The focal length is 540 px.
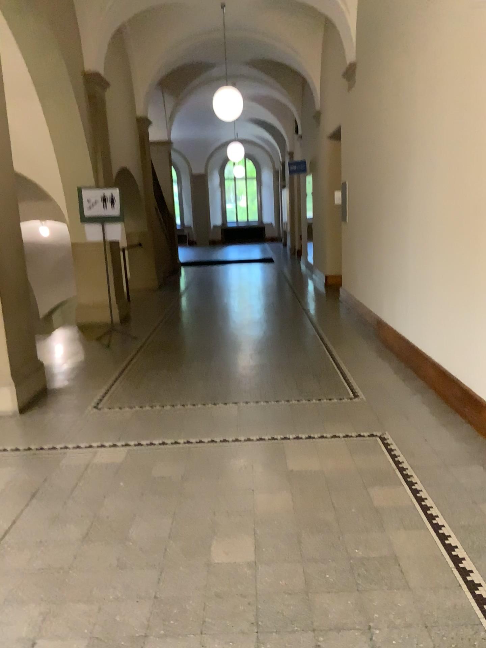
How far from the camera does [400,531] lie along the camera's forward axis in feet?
8.02

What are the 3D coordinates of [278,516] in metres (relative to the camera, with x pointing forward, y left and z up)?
(2.63, -0.18, -0.97)

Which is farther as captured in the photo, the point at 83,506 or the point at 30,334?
the point at 30,334

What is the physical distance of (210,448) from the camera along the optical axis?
11.3ft

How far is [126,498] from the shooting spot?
2.85 m

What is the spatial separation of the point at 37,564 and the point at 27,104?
3.72 metres

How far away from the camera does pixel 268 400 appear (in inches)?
167

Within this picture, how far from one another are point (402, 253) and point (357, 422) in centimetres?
172

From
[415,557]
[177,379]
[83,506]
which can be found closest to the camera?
[415,557]

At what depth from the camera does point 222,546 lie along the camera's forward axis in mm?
2408

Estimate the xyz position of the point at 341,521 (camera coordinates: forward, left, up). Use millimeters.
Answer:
(2559, -473, -969)

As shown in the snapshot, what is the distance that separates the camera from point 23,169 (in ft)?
14.9

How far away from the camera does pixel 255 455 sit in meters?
3.31

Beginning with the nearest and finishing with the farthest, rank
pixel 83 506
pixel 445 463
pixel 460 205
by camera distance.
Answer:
1. pixel 83 506
2. pixel 445 463
3. pixel 460 205

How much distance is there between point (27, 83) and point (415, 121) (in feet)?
10.7

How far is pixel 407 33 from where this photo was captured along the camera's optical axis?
4.63m

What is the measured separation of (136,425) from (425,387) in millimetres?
2279

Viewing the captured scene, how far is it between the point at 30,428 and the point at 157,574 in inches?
81.4

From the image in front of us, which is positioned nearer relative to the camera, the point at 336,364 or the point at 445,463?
the point at 445,463

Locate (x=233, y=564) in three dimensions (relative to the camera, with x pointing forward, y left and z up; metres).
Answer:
(2.29, 0.04, -1.05)

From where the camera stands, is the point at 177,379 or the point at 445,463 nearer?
the point at 445,463

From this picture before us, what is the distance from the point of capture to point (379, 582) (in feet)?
7.01

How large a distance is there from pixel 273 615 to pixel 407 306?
3.20 m
